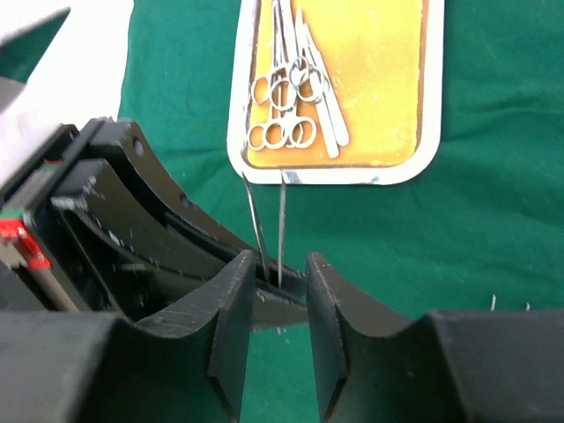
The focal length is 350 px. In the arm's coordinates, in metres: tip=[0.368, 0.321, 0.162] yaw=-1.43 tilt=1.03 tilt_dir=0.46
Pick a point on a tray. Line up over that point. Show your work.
Tray: at (422, 167)
Spot straight below the gripper: (364, 247)
Gap right in the picture: about 0.048 m
Gap up in the picture: about 0.060 m
Picture right, in the arm's axes = (cos(yaw), sin(yaw)) = (cos(-1.43), sin(-1.43)) = (0.140, -0.990)
Picture up, in the arm's axes = (-sin(yaw), cos(yaw)) = (0.990, 0.140)
Move = gap right * picture right + gap up * picture up = 0.048 * (0.140, -0.990) + 0.060 * (0.990, 0.140) = (0.066, -0.039) m
New position = tip + move = (0.368, 0.321) + (0.066, -0.039) = (0.434, 0.282) m
Distance to move = sqrt(0.066^2 + (-0.039)^2) = 0.077 m
Lined up before moving (within 0.02 m)? 0.077 >= 0.02, so no
